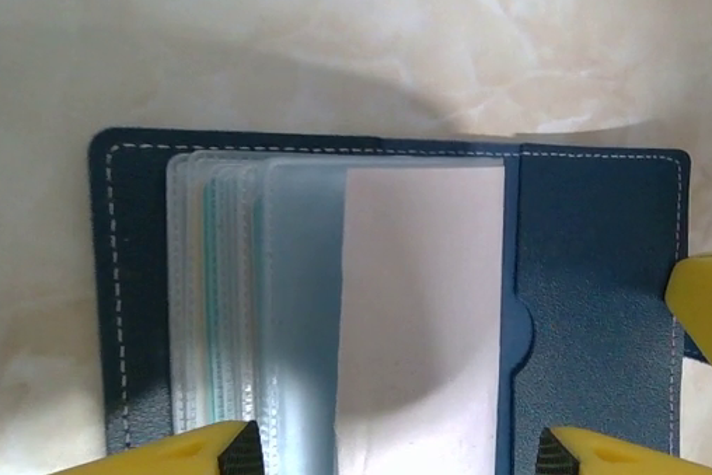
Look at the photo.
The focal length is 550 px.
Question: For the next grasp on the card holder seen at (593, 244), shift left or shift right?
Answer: Should be right.

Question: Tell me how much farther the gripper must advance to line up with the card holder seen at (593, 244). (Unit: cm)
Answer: 7.2 cm forward.

